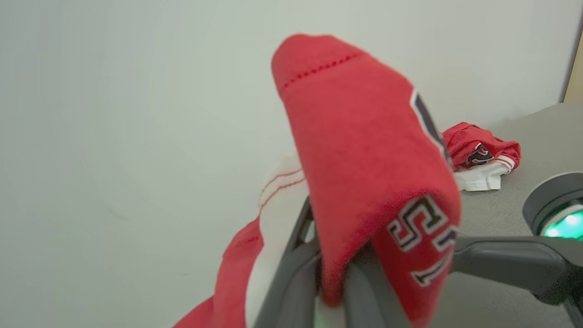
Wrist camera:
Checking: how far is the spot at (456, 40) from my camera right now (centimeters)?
86.0 cm.

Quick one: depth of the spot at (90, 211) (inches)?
21.0 in.

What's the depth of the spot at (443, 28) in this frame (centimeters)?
81.9 cm.

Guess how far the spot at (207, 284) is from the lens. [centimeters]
69.1 cm.

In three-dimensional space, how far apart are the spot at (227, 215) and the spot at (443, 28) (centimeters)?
73.4 cm.

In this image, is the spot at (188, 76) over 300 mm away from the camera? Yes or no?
Yes.

